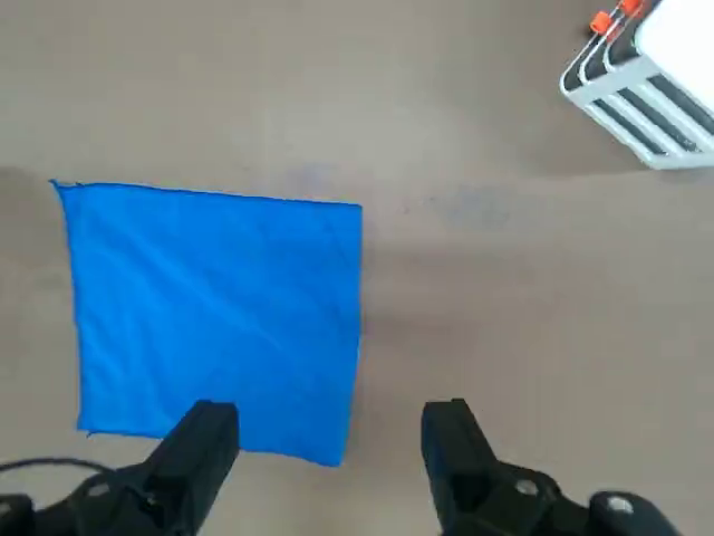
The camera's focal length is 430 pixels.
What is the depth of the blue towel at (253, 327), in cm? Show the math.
Physical span ~ 38.0 cm
Opposite edges: (75, 312), (358, 336)
Span in the image = sqrt((358 - 75)**2 + (336 - 312)**2) = 284 px
Depth = focal length * physical span / span in the image = 430 * 38.0 / 284 = 57.5 cm
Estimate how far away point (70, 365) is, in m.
0.590
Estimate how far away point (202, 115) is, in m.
0.521
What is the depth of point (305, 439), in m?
0.589
